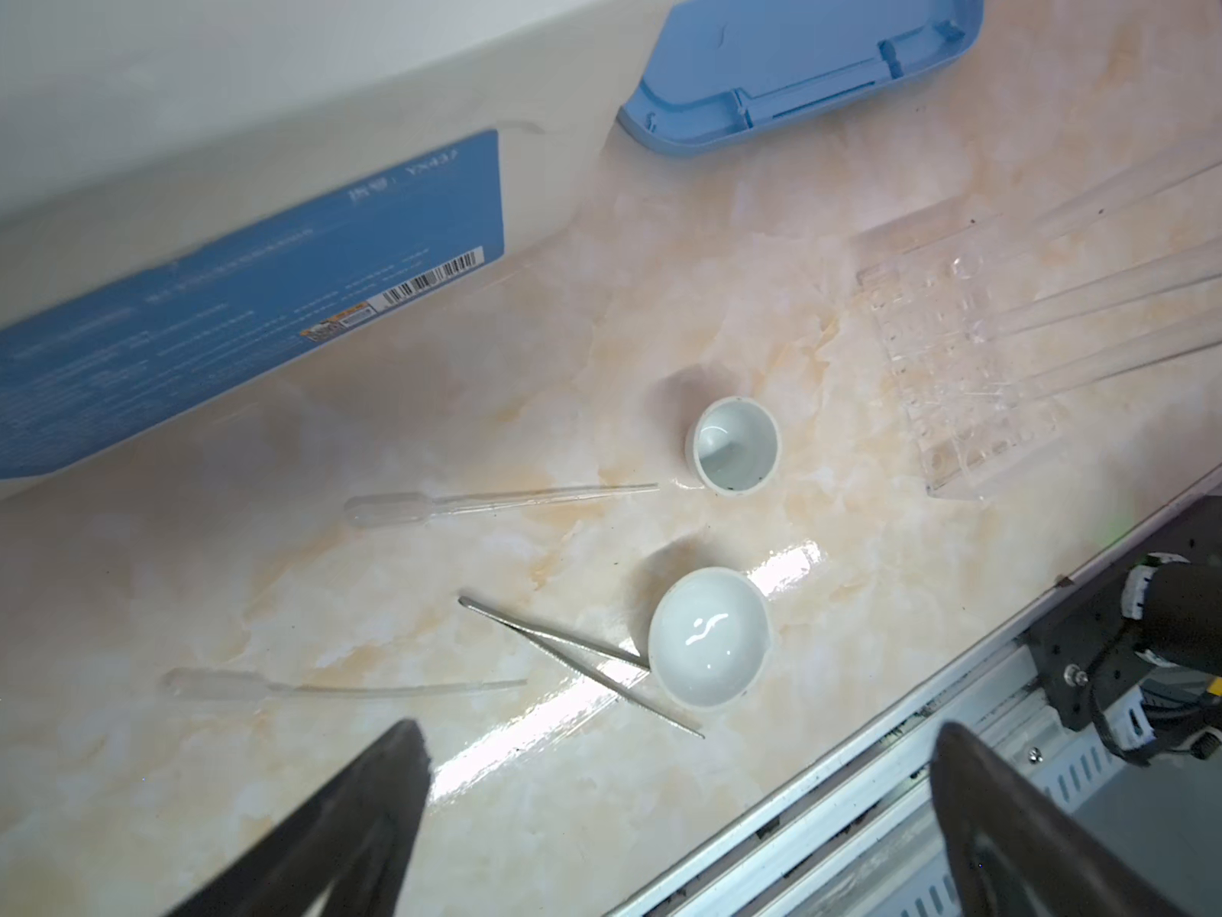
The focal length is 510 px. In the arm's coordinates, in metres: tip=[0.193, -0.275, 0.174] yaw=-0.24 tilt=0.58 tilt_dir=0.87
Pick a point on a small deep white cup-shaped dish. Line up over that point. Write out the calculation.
Small deep white cup-shaped dish: pixel (735, 445)
Going straight down, the gripper lands at: (572, 584)
Error right in the picture ≈ 0.080 m
Error up in the picture ≈ 0.065 m
Picture right, in the arm's axes = (cos(yaw), sin(yaw)) = (cos(-0.24), sin(-0.24)) = (0.971, -0.238)
Picture up, in the arm's axes = (-sin(yaw), cos(yaw)) = (0.238, 0.971)
Move = error right · picture right + error up · picture up = 0.080 · (0.971, -0.238) + 0.065 · (0.238, 0.971) = (0.093, 0.044) m
Goal = tip + move = (0.193, -0.275) + (0.093, 0.044) = (0.286, -0.231) m
Length of the move = √(0.093² + 0.044²) = 0.103 m
Lined up already (within 0.02 m)? 0.103 ≥ 0.02, so no
